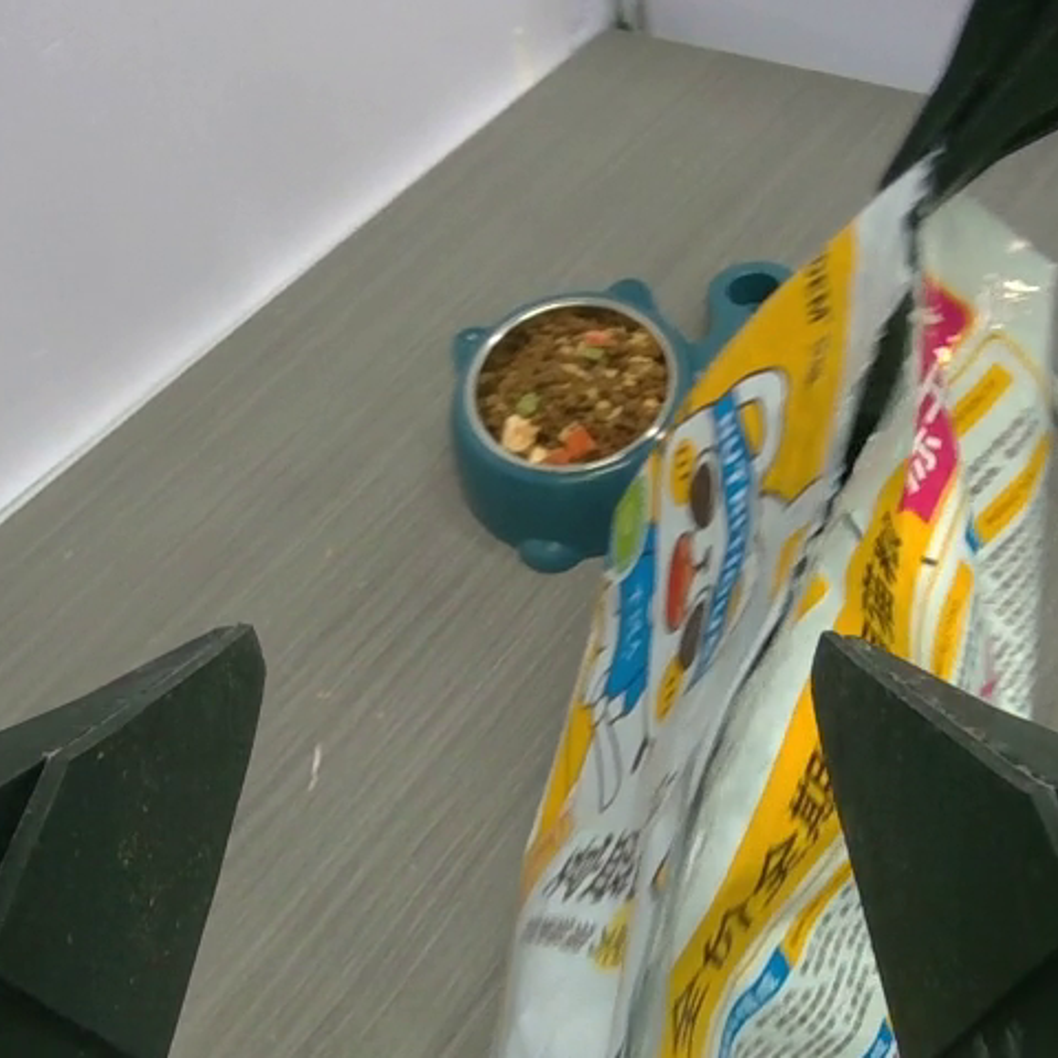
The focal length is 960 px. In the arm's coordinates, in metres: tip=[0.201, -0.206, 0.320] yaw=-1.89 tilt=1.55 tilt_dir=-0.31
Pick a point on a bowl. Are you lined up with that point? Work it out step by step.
Bowl: pixel (541, 505)
Going straight down, the gripper lands at: (693, 1046)
Error right in the image ≈ -0.055 m
Error up in the image ≈ 0.258 m
Image right, in the arm's axes = (cos(yaw), sin(yaw)) = (cos(-1.89), sin(-1.89)) = (-0.314, -0.949)
Image up, in the arm's axes = (-sin(yaw), cos(yaw)) = (0.949, -0.314)
Move = error right × image right + error up × image up = -0.055 × (-0.314, -0.949) + 0.258 × (0.949, -0.314) = (0.262, -0.029) m
Target = tip + move = (0.201, -0.206) + (0.262, -0.029) = (0.463, -0.235) m
Distance to move = √(0.262² + (-0.029)²) = 0.264 m
Lined up (within 0.02 m)? 0.264 ≥ 0.02, so no
